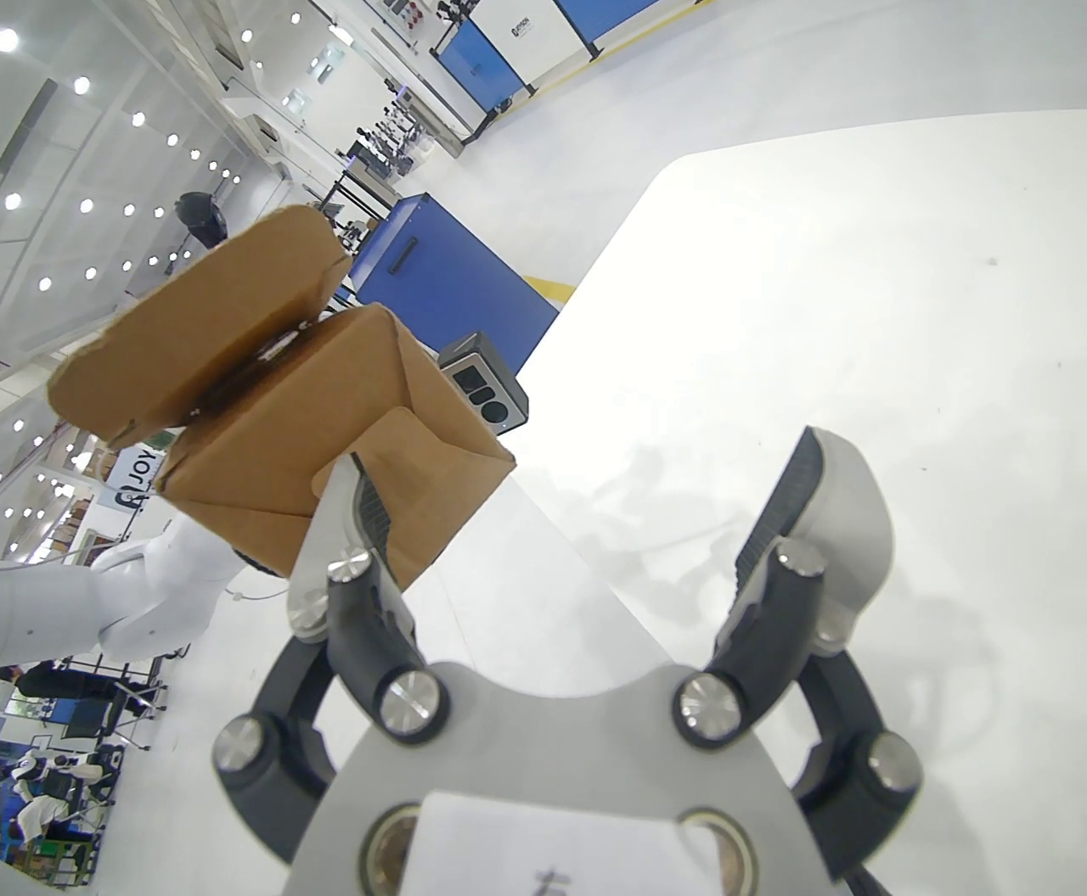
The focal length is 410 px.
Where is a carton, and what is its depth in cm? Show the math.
Position in the image: (279, 406)
Endpoints: (186, 513), (411, 333)
Apparent span = sqrt((411 - 186)**2 + (513 - 333)**2) = 288 px
Real span ~ 8.3 cm
Depth = focal length * real span / apparent span = 410 * 8.3 / 288 = 11.8 cm
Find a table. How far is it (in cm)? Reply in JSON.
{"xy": [807, 296], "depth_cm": 41.3}
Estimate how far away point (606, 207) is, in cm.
228.8
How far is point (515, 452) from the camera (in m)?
0.61
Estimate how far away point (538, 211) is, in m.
2.93
